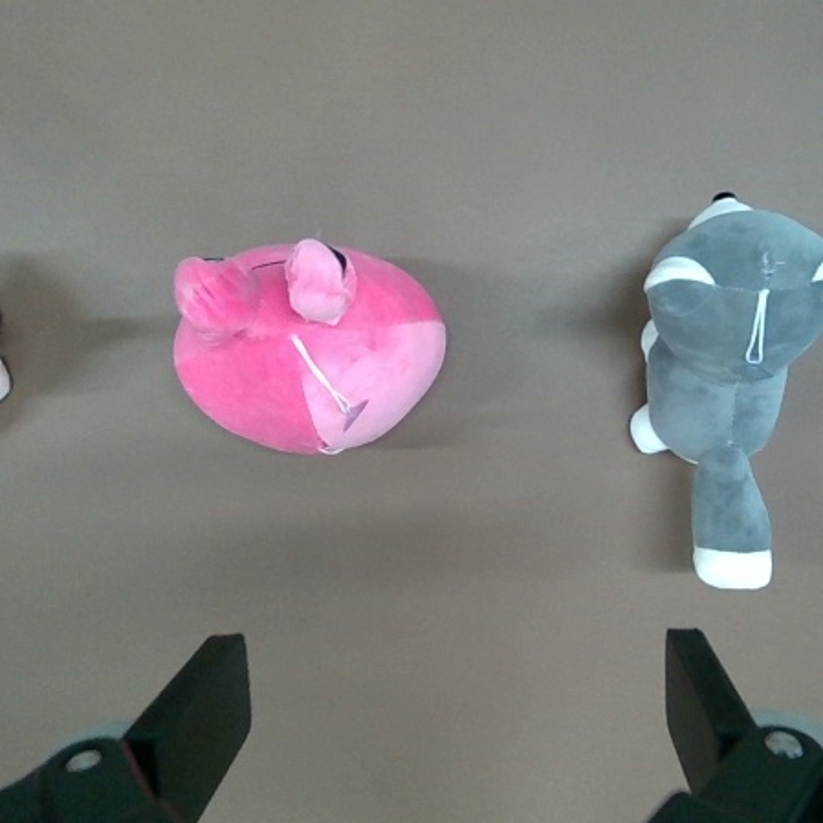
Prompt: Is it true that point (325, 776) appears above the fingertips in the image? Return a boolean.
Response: False

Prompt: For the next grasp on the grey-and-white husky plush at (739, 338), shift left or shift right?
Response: right

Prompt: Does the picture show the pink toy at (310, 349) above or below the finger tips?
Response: Above

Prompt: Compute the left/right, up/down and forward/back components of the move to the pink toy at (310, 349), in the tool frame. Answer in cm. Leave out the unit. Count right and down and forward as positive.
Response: (-10.4, -5.1, 27.6)

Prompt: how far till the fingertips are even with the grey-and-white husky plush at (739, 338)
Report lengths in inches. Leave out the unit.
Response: 11.0

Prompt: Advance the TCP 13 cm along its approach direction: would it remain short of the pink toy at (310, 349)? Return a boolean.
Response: True

